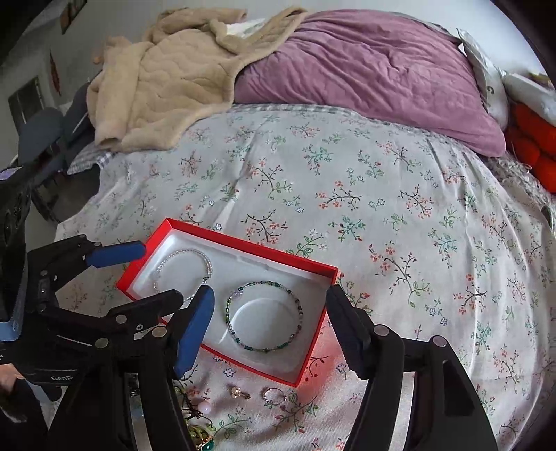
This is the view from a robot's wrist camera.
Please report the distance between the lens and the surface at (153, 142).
The camera is 41.5cm from the surface at (153, 142).
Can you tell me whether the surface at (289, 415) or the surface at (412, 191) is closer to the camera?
That would be the surface at (289, 415).
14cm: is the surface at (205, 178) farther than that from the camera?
yes
